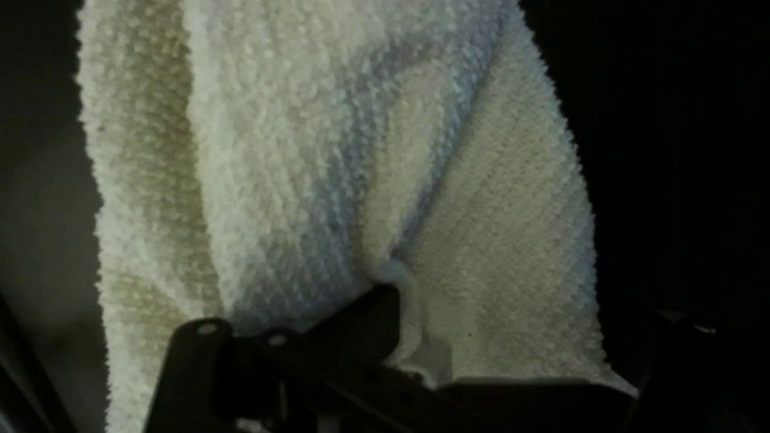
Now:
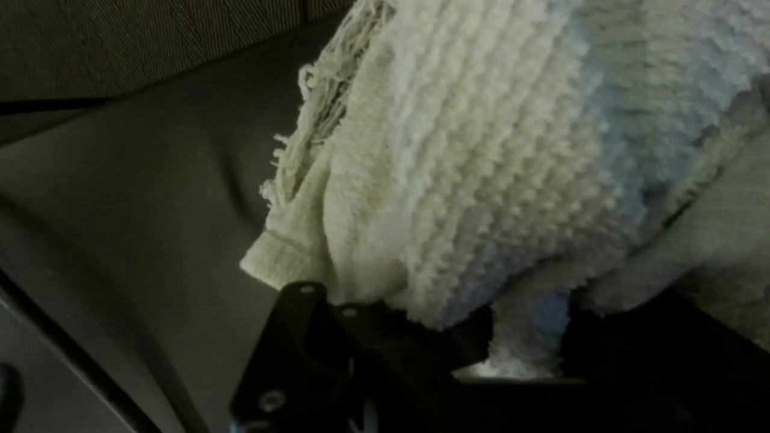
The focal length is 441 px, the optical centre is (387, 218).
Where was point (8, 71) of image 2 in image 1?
out of view
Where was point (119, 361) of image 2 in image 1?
out of view
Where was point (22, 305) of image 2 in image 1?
out of view
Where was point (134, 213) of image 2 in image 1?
out of view
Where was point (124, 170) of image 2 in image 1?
out of view
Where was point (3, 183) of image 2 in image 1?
out of view
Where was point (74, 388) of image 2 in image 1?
out of view
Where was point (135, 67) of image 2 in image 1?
out of view
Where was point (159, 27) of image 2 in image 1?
out of view
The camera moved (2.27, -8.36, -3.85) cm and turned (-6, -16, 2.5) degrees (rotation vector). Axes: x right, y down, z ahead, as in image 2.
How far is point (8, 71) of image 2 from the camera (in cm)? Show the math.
In image 1: out of view, so can't triangulate
Estimated depth ≈ 105.0 cm
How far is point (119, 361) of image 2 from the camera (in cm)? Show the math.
In image 1: out of view, so can't triangulate
Estimated depth ≈ 21.2 cm
